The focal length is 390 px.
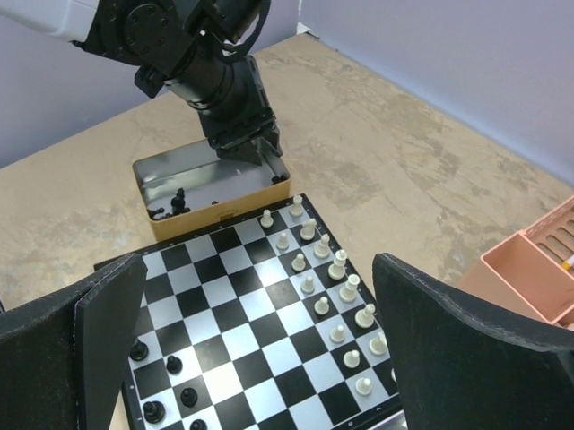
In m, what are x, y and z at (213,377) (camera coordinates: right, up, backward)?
(-0.073, -0.161, -0.378)

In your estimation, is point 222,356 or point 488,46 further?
point 488,46

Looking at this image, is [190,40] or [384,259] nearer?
[384,259]

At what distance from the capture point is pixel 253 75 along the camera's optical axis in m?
0.409

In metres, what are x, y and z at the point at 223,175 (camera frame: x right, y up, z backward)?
(-0.092, 0.058, -0.560)

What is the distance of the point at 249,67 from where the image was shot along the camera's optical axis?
1.344ft

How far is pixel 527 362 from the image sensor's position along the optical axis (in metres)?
0.065

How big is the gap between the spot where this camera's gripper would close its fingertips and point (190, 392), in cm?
26.7

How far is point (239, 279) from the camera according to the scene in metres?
0.447

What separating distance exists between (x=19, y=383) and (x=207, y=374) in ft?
1.106

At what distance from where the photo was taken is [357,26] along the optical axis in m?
0.759

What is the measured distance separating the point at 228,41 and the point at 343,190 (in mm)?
283

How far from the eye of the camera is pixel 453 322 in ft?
0.293

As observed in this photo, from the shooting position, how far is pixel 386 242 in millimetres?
515

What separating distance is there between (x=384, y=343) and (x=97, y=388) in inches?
13.26

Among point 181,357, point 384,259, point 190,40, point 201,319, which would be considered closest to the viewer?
point 384,259

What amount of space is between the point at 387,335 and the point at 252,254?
0.344 metres

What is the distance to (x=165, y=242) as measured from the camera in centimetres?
47.2

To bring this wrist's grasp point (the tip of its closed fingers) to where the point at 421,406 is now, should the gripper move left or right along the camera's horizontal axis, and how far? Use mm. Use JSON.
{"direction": "right", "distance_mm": 48}

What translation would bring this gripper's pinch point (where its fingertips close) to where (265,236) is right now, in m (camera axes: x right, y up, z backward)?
(-0.017, -0.009, -0.338)

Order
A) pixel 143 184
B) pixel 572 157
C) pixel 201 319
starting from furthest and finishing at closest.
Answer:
pixel 572 157
pixel 143 184
pixel 201 319

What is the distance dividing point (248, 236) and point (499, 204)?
14.18 inches

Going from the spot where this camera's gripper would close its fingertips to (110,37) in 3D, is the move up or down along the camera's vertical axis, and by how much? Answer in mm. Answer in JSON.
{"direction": "up", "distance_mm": 139}

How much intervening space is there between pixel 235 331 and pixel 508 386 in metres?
0.364

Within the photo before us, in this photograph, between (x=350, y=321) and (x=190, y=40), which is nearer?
(x=190, y=40)

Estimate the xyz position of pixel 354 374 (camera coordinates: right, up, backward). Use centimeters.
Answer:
(6.7, -16.0, -39.3)

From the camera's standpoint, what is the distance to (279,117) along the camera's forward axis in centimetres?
65.5
